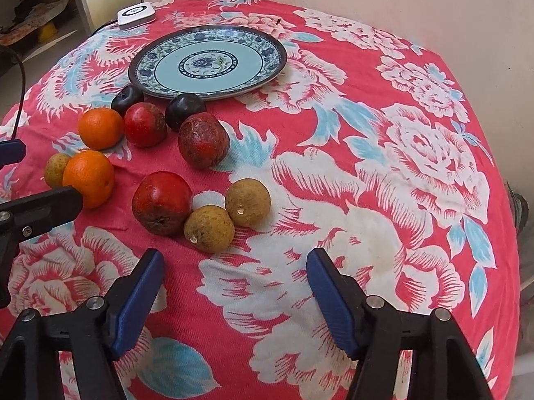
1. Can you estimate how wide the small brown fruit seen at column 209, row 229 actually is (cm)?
2.3 cm
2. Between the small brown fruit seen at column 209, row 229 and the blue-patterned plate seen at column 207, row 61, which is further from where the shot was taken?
The blue-patterned plate
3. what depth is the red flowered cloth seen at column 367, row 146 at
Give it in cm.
16.4 cm
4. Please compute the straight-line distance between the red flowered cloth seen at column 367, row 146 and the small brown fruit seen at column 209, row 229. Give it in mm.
127 mm
